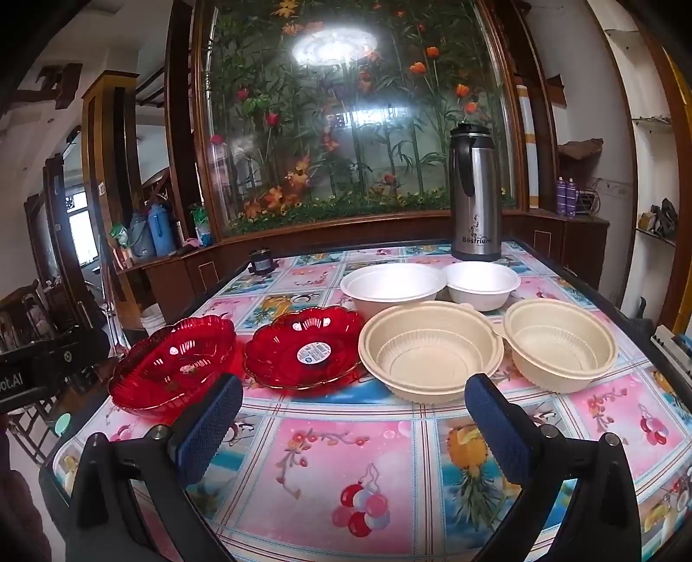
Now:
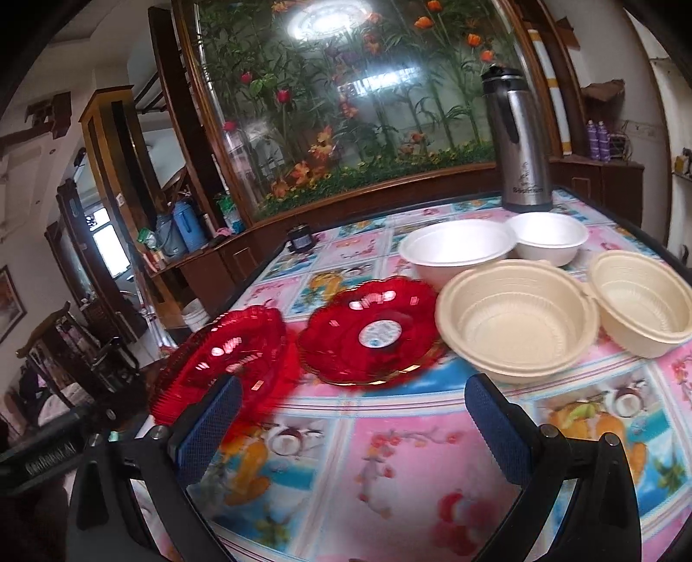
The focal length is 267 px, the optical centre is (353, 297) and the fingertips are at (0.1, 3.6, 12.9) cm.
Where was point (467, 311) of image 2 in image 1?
[389, 341]
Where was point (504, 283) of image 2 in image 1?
[425, 321]
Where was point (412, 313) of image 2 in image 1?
[344, 338]
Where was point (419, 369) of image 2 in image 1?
[340, 384]
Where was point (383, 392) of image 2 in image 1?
[308, 399]
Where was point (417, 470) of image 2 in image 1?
[327, 463]
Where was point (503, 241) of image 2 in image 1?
[434, 284]
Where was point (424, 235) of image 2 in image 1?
[366, 273]
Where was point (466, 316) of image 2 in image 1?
[387, 345]
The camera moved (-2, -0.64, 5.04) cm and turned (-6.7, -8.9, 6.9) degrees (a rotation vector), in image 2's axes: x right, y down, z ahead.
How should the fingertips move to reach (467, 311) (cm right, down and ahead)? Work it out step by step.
Same point in image 1: (389, 341)
Lens distortion: too large to triangulate
Depth ≈ 23.7 cm
Right of the camera ≈ 10.9 cm
Down from the camera ≈ 1.4 cm
From the fingertips = (right, down, depth) - fingertips = (10.9, 1.4, 23.7) - (0.1, 3.6, 12.9) = (10.8, -2.2, 10.8) cm
Would the fingertips close on that exact spot? no
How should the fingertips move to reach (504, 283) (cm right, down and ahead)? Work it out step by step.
Same point in image 1: (425, 321)
Lens distortion: too large to triangulate
Depth ≈ 23.3 cm
Right of the camera ≈ 15.0 cm
Down from the camera ≈ -1.3 cm
From the fingertips = (right, down, depth) - fingertips = (15.0, -1.3, 23.3) - (0.1, 3.6, 12.9) = (14.9, -4.9, 10.4) cm
Would the fingertips close on that exact spot? no
